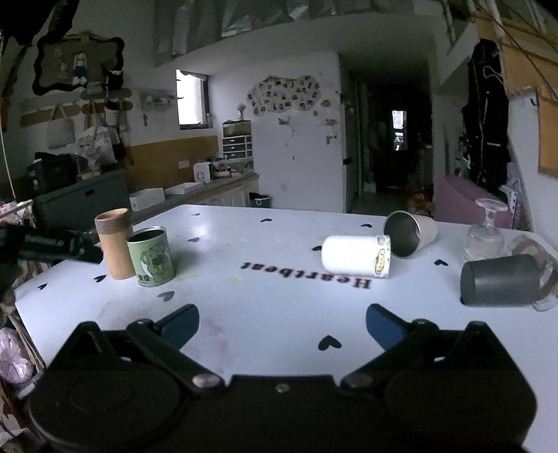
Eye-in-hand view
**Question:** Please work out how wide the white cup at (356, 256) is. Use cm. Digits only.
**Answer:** 5.8

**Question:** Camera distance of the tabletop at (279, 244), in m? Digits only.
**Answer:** 0.509

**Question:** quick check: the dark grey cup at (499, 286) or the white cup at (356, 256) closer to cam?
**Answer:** dark grey cup

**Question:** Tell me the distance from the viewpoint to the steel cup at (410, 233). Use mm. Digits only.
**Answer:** 393

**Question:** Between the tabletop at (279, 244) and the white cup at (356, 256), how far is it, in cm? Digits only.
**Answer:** 19.2

